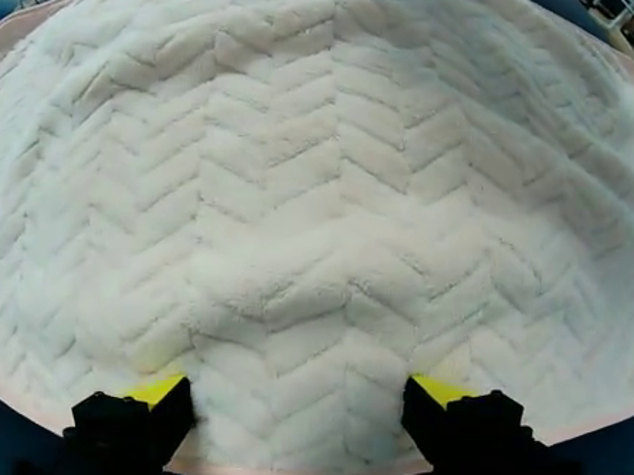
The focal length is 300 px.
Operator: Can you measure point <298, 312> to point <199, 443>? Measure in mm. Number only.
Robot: 65
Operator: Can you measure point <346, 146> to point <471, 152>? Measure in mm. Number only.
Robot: 52
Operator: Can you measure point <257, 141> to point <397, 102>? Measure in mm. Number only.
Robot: 58
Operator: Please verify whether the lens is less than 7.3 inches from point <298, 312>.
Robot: Yes
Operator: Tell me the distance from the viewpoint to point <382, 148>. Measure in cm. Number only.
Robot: 10.7
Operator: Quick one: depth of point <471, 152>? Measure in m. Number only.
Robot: 0.108
